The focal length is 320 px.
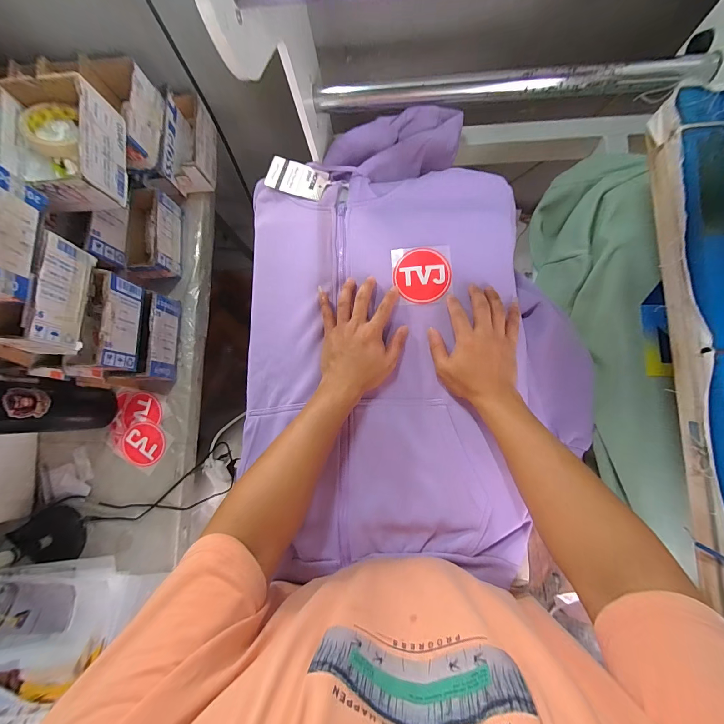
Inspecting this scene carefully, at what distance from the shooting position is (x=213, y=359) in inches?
51.72

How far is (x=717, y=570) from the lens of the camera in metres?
0.325

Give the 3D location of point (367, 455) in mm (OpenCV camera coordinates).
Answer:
(7, 134, 458)

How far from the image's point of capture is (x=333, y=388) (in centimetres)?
42.2

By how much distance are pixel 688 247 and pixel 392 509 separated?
0.468m

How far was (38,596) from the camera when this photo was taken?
502 millimetres

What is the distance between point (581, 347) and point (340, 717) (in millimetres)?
516

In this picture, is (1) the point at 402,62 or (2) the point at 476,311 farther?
(1) the point at 402,62

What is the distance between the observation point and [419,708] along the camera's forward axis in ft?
0.674

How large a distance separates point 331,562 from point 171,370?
46.7 centimetres

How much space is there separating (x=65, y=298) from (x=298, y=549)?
1.623ft

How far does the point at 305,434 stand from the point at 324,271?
25.8cm

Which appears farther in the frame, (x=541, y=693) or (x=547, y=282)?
(x=547, y=282)

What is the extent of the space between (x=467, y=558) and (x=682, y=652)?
0.833ft

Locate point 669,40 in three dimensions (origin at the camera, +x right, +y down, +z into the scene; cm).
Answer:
(54.7, -57.3, 56.9)

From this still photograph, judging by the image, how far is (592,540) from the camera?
0.287m

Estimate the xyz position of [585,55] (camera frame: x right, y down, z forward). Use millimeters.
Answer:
(450, -617, 644)

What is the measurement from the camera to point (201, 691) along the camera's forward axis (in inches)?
7.98

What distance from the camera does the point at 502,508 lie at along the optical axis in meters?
0.435

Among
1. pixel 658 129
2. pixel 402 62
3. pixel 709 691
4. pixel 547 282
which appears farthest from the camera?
pixel 402 62

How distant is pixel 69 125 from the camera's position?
0.512 m

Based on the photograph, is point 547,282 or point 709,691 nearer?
point 709,691

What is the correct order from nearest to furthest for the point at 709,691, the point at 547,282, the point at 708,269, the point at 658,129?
the point at 709,691 → the point at 708,269 → the point at 658,129 → the point at 547,282
